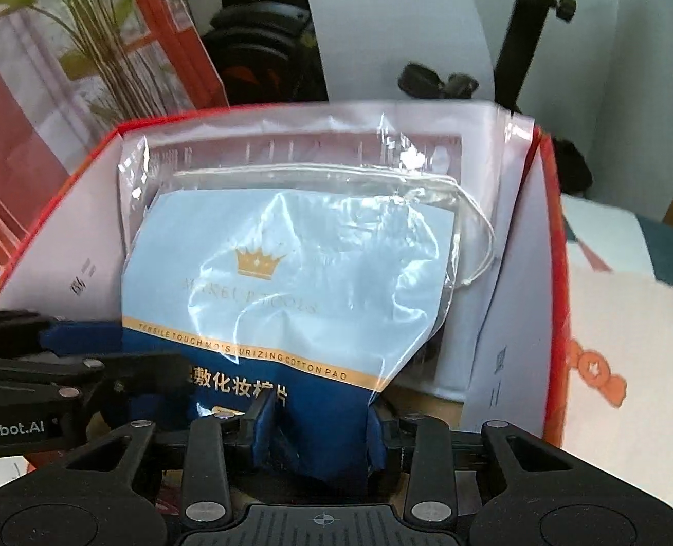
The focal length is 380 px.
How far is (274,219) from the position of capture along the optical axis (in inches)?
7.08

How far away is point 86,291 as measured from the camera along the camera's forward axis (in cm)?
24.8

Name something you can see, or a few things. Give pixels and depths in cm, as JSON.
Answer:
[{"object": "plant", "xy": [80, 38], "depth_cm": 40.7}]

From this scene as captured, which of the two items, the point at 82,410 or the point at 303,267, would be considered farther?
the point at 303,267

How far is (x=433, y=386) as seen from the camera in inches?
7.98

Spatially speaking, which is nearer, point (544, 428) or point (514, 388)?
point (544, 428)

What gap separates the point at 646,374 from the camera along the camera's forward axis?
19.9cm

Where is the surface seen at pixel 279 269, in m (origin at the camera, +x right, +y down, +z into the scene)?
(-0.026, -0.002, 0.173)

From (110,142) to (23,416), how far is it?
243 mm

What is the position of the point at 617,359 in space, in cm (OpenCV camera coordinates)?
(19.9, 5.5, 21.2)

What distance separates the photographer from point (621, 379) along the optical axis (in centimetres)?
20.3

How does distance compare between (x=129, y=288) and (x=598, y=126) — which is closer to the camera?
(x=129, y=288)

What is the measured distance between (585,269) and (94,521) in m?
0.33

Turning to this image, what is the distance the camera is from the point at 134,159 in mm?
246

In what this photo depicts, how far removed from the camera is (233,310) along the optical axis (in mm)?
170

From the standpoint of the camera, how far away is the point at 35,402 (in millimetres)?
83

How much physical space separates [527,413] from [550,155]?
12.2 cm

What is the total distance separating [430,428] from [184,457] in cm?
5.8
